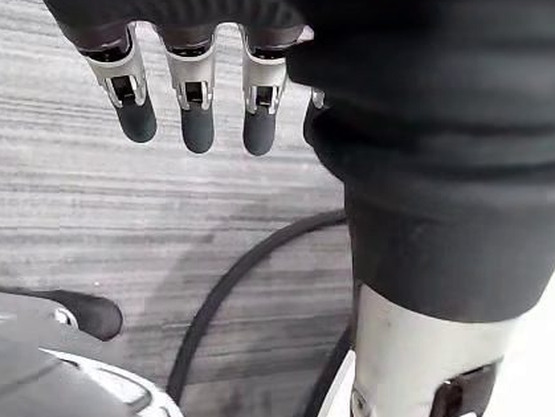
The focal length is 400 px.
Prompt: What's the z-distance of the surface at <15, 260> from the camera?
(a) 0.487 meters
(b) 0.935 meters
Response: a

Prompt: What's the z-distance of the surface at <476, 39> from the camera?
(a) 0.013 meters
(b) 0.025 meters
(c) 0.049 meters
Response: c

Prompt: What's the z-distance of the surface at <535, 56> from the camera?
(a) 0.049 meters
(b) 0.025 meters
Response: a

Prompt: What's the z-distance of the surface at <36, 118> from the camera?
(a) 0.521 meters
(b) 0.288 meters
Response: a

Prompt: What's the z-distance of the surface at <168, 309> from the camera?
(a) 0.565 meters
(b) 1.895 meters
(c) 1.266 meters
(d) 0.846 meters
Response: a

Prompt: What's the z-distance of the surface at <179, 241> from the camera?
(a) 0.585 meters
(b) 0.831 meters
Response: a

